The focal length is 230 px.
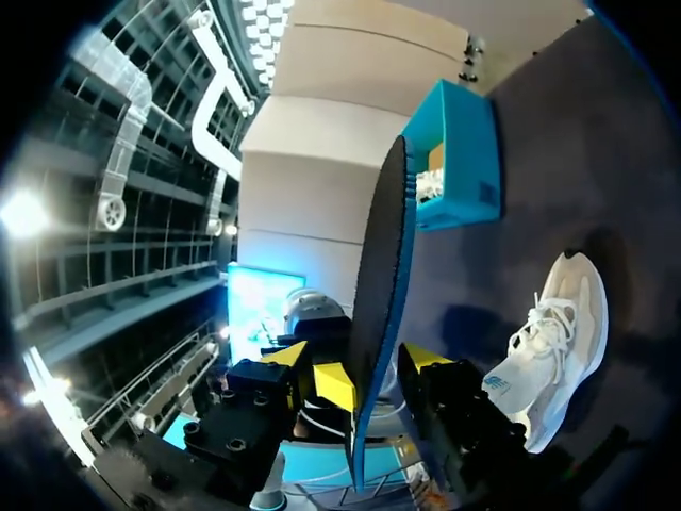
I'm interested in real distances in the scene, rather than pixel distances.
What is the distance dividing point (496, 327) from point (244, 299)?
172.3 centimetres

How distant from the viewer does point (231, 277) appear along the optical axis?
1.546 m

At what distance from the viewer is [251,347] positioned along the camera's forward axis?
5.707 ft

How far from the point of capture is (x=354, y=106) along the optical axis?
1710 millimetres

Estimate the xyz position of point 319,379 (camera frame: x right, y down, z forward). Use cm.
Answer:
(-2.5, 8.2, 14.0)

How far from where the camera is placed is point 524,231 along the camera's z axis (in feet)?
0.988

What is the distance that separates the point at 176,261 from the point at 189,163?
2769mm

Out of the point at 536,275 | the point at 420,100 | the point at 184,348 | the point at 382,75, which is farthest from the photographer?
the point at 184,348

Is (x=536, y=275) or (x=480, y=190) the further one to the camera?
(x=480, y=190)

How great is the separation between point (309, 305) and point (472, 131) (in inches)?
17.22

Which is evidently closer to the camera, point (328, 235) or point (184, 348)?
point (328, 235)

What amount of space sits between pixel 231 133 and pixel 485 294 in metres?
7.240

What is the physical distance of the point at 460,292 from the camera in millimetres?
479

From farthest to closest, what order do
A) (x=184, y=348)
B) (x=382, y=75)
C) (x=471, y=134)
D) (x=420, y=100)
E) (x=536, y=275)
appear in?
1. (x=184, y=348)
2. (x=420, y=100)
3. (x=382, y=75)
4. (x=471, y=134)
5. (x=536, y=275)

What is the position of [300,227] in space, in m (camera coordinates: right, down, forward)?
(-0.469, -0.297, 1.864)

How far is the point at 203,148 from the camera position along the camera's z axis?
4.043 metres

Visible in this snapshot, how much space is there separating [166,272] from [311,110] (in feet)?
18.925

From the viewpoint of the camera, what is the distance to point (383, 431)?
1008mm

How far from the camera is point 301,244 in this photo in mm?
1922

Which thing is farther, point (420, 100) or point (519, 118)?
point (420, 100)

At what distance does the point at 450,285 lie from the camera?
0.525 m

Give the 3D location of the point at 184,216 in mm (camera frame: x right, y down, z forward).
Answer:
(-4862, -1293, 4934)

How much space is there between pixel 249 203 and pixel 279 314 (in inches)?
37.93
